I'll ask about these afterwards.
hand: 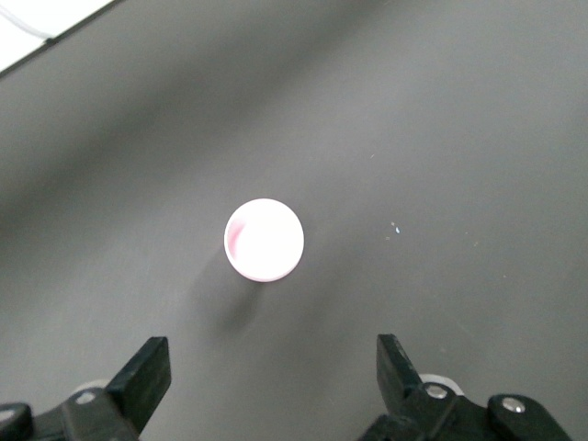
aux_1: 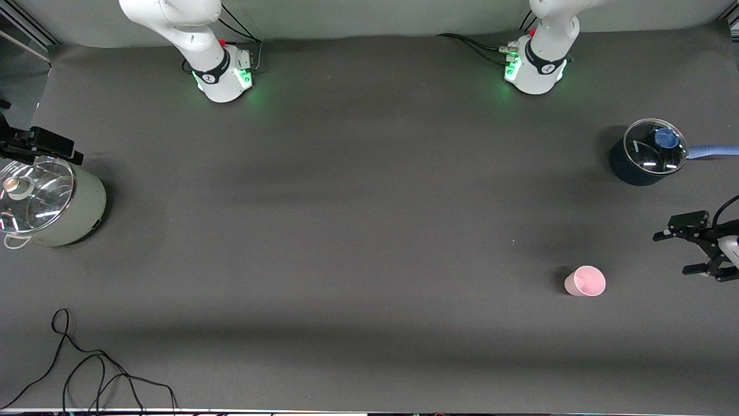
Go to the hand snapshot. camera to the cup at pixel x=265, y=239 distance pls 0.402 metres.
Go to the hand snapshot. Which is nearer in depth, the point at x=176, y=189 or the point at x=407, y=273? The point at x=176, y=189.
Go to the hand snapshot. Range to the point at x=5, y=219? 0.348 metres.
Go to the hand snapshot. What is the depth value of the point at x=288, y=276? 0.420 metres.
